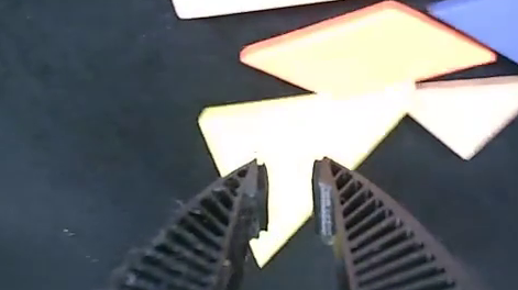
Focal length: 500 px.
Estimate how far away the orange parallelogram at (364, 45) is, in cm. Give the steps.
True size ~ 2.7 cm
Opposite edges: (356, 10), (376, 89)
Apparent size = sqrt((376 - 356)**2 + (89 - 10)**2) = 81 px
Depth = focal length * true size / apparent size = 500 * 2.7 / 81 = 16.7 cm
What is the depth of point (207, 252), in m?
0.096
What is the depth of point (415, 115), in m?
0.168
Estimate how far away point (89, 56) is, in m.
0.164
